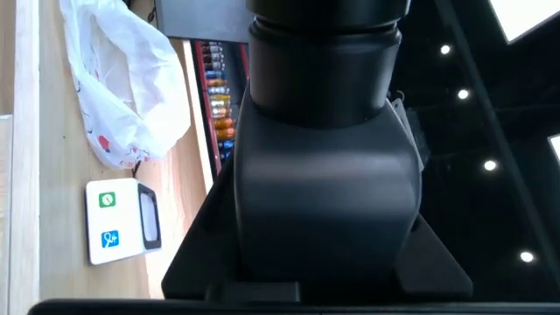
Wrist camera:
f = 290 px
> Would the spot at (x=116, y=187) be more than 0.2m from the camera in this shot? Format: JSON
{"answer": true}
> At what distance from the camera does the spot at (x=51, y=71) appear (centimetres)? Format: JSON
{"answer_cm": 31.0}
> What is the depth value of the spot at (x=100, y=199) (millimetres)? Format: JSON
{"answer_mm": 340}
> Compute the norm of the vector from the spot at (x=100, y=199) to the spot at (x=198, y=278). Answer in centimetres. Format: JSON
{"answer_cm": 33.3}
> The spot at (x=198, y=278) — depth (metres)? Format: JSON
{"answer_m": 0.070}
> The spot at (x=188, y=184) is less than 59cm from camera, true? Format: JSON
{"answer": false}
